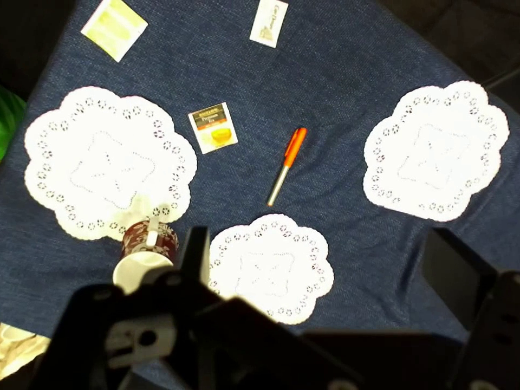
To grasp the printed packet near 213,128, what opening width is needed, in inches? I'd put it at 2.2 inches.
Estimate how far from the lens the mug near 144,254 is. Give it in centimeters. The camera is 56.5 centimeters from the mug near 144,254.
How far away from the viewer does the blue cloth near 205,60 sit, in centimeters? Approximately 54.6 centimeters.
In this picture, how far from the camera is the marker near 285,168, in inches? Looks like 24.8 inches.
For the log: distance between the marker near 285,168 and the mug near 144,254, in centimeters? They're about 25.3 centimeters apart.
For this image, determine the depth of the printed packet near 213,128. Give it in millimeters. About 587 millimeters from the camera.
